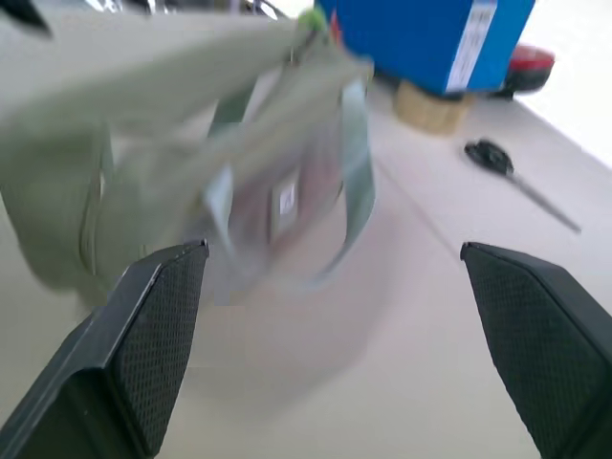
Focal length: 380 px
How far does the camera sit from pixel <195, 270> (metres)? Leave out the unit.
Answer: 0.09
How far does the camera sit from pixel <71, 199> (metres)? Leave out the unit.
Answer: 0.15
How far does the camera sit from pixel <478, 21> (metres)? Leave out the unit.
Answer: 0.47
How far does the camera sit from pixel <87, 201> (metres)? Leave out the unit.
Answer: 0.15
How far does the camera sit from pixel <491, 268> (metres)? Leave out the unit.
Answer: 0.09
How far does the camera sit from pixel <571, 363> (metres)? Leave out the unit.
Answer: 0.06
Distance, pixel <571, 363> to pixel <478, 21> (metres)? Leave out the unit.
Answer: 0.52
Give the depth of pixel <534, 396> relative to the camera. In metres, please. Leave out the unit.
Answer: 0.07
